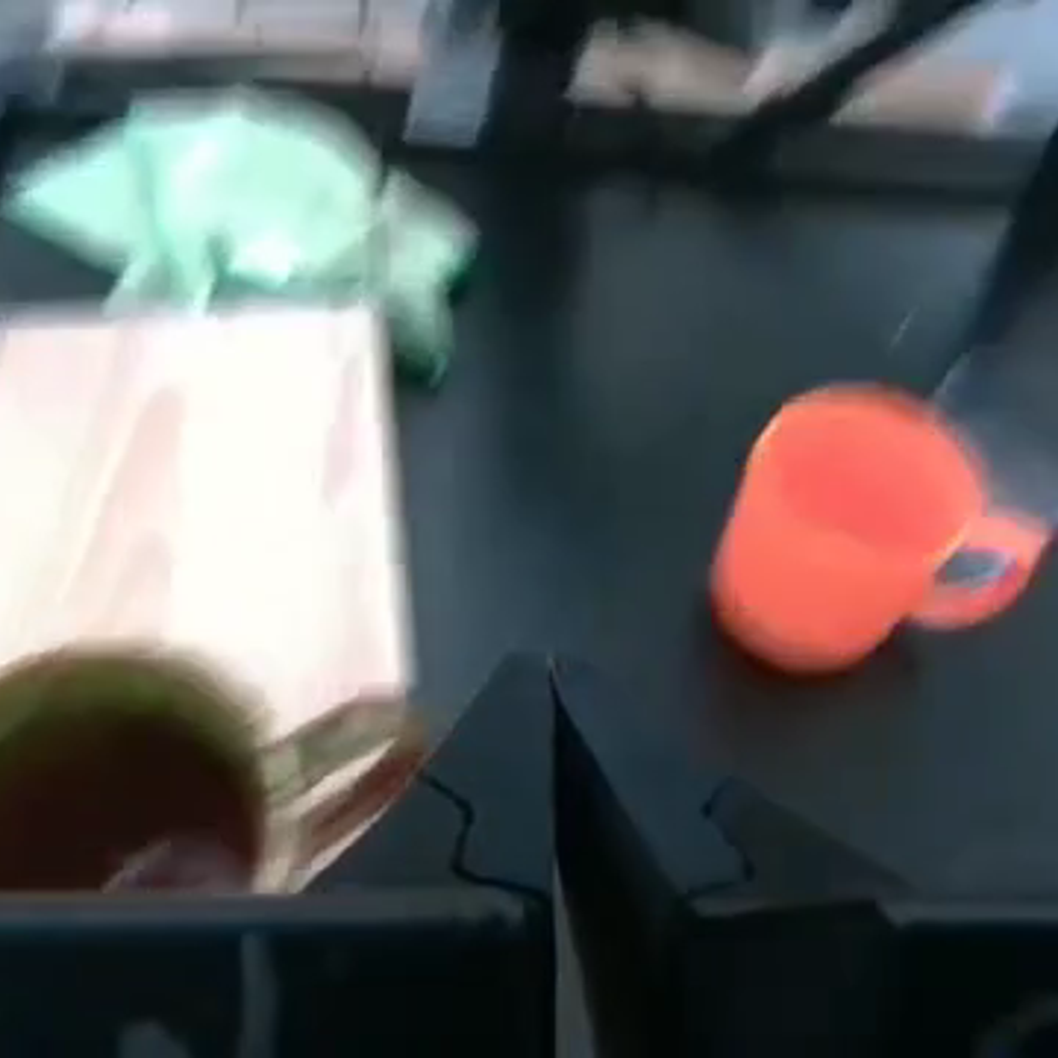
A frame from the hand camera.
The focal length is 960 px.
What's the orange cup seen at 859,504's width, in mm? Around 122 mm across.
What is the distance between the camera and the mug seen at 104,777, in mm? The depth is 274 mm.
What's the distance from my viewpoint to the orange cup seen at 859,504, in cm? 41.1 cm.
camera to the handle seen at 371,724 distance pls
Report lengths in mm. The handle seen at 371,724 sits about 251 mm away.
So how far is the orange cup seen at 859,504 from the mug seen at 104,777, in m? My estimate is 0.319 m.
